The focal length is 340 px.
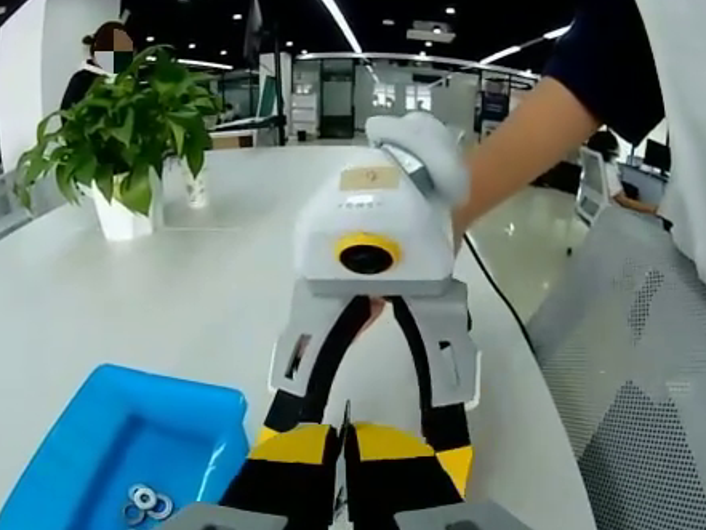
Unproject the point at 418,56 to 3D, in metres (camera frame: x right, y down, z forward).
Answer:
(1.135, -3.493, 4.841)

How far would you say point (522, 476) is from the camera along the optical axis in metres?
0.177

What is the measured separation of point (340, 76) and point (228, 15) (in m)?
2.106

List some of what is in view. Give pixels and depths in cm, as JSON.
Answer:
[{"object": "potted plant", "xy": [125, 133], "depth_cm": 35.8}]

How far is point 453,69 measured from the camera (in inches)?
193.39

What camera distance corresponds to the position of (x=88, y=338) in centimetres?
27.8

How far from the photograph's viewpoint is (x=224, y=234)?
542 mm

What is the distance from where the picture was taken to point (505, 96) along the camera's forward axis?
5.013m

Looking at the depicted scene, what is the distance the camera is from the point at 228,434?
0.162 metres

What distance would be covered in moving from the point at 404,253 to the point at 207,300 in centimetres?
29.4

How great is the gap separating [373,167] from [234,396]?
0.148 metres

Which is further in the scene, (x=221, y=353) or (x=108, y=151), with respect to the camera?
(x=108, y=151)

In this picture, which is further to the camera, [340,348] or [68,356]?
[68,356]

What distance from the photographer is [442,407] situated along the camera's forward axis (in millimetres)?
150

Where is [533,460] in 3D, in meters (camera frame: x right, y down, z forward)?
(0.131, 0.138, 0.187)

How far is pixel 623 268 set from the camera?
22.9cm

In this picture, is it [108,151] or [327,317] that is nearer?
[327,317]

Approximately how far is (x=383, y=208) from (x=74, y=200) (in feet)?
2.038
